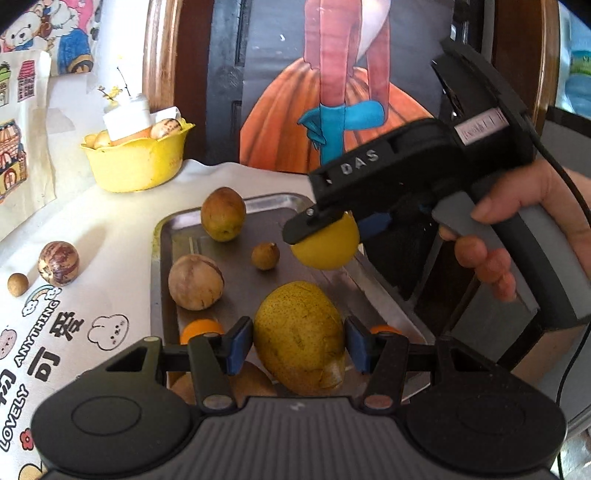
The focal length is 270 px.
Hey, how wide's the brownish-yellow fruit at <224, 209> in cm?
5.2
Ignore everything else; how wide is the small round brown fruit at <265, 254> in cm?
2.7
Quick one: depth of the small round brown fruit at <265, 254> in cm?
25.6
